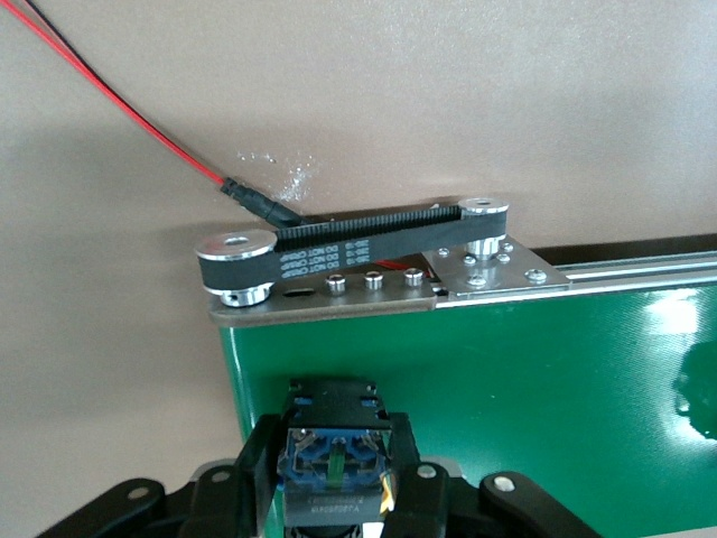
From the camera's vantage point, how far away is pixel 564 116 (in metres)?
0.206

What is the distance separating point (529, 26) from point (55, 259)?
0.787 feet

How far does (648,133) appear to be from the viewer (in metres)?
0.215

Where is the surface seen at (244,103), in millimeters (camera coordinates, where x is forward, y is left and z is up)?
(186, 50, 73)

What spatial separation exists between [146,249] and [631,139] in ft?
0.799

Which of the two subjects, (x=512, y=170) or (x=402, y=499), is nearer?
(x=402, y=499)

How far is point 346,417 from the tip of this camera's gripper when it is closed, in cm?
2.9

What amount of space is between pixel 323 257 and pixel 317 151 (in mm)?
66

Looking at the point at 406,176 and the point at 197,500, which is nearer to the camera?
the point at 197,500

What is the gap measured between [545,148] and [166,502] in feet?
0.689

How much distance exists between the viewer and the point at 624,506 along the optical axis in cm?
21.7

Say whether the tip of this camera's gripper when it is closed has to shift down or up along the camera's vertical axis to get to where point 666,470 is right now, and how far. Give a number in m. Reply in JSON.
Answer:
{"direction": "down", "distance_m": 0.034}

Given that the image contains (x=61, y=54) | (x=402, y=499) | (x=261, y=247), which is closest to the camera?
(x=402, y=499)

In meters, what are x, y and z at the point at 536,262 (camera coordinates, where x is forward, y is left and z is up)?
(0.184, -0.074, 0.005)

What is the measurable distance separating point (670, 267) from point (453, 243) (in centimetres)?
9.5

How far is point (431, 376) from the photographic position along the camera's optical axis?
0.172 m

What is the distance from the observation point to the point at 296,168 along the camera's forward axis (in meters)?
0.200

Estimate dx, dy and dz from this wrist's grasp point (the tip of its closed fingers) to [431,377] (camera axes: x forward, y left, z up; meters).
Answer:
(0.008, -0.038, 0.021)

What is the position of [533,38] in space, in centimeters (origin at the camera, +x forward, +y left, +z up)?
(19.0, -7.6, 10.4)

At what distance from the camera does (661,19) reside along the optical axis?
0.194 m

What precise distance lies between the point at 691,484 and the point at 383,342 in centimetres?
18.6

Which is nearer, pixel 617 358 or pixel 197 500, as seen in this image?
pixel 197 500

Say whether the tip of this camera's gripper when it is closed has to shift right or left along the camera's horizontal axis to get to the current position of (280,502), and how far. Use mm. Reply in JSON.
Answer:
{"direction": "left", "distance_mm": 25}

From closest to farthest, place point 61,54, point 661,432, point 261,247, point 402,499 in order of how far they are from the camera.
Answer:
point 402,499
point 261,247
point 61,54
point 661,432

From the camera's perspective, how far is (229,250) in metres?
0.147

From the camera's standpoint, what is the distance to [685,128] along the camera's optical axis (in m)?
0.216

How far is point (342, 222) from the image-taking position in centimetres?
18.2
